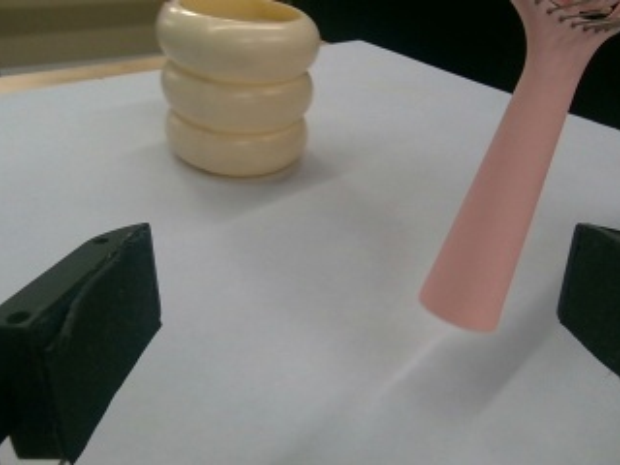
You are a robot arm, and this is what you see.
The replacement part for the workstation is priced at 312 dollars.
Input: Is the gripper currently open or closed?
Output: The gripper is open.
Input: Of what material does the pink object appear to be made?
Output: Plastic, apparently
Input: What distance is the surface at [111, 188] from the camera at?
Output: 27.1 centimetres
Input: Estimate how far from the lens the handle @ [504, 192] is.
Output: 15.6 centimetres
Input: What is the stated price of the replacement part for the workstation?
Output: The stated price of the replacement part is 312 dollars.
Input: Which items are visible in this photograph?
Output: Cream ringed container, pink handled object, pale tabletop, dark gripper jaws
